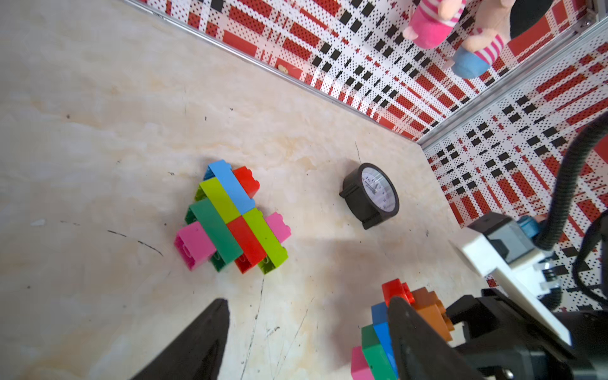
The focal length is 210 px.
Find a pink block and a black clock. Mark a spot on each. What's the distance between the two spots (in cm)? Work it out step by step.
Pink block: at (193, 243), depth ~ 18.8 cm
Black clock: at (368, 193), depth ~ 38.1 cm
Offset across the image ~ 21.3 cm
Depth offset = 38.1 - 18.8 = 19.3 cm
Straight-line distance = sqrt(offset across the image**2 + depth offset**2) = sqrt(21.3**2 + 19.3**2) = 28.7 cm
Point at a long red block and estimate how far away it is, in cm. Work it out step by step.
Position in the image: (243, 174)
Edges: (239, 168), (256, 193)
Apparent span = sqrt((256 - 239)**2 + (193 - 168)**2) = 30 px
Actual span ~ 3.4 cm
Depth = focal length * actual span / apparent span = 210 * 3.4 / 30 = 23.8 cm
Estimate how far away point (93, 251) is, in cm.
17.4
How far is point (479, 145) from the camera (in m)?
0.67
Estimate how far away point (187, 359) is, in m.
0.07
